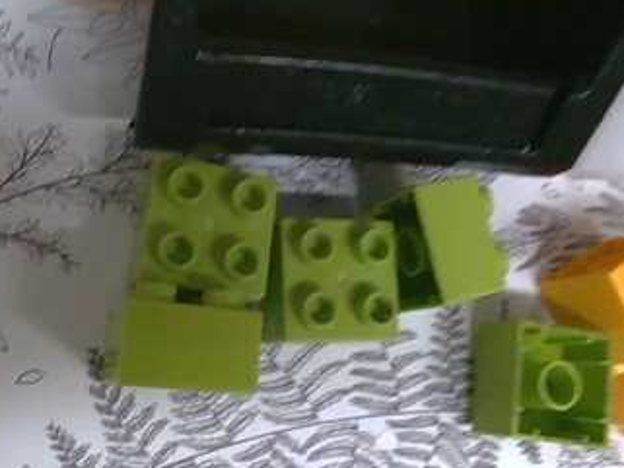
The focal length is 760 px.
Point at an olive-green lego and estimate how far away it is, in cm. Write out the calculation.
Position in the image: (543, 383)
Edge pixels: (474, 375), (611, 387)
Apparent size = sqrt((611 - 474)^2 + (387 - 375)^2) = 138 px
True size ≈ 3.7 cm
Distance = focal length * true size / apparent size = 760 * 3.7 / 138 = 20.4 cm
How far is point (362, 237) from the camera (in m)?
0.192
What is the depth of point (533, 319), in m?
0.232
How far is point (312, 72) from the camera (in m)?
0.173
